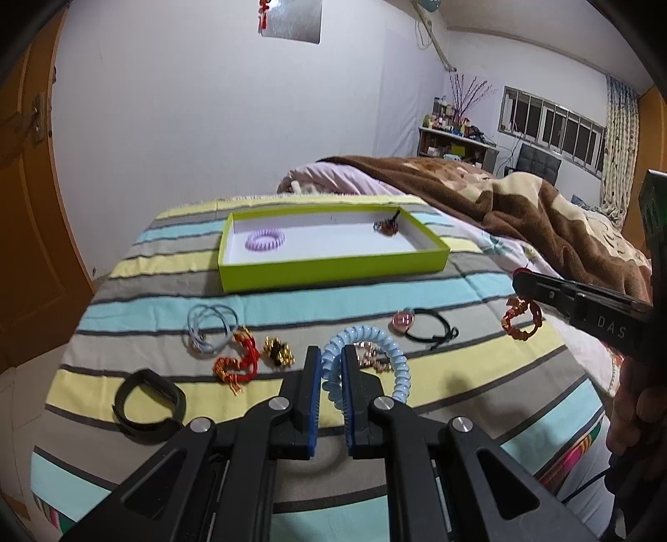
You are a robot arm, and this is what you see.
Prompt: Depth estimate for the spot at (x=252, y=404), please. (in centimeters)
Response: 16.5 cm

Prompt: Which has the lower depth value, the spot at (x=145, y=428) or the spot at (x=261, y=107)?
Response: the spot at (x=145, y=428)

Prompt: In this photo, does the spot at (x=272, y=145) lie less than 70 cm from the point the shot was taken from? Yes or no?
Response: no

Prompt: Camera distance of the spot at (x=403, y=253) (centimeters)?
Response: 28.0 cm

